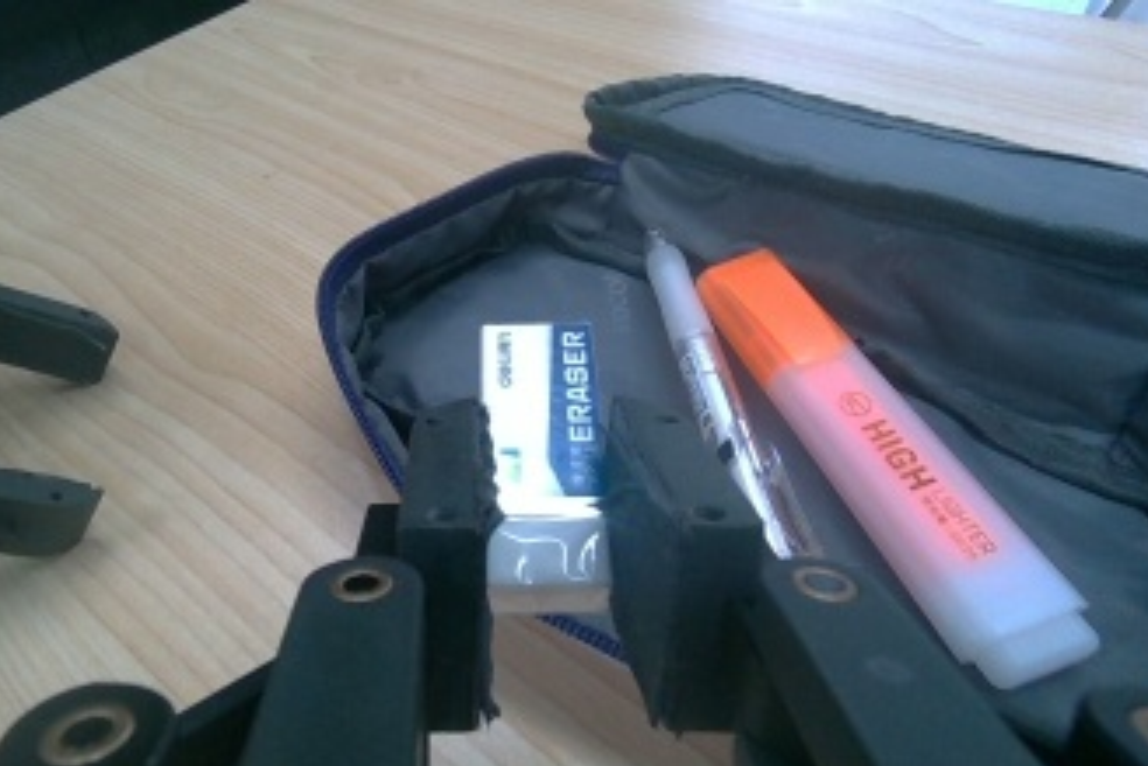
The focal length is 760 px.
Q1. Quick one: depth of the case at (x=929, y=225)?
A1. 19.6 centimetres

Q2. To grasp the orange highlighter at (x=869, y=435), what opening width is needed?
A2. 2.6 centimetres

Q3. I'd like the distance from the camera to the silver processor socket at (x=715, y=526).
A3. silver processor socket not found

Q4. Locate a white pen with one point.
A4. (x=701, y=369)

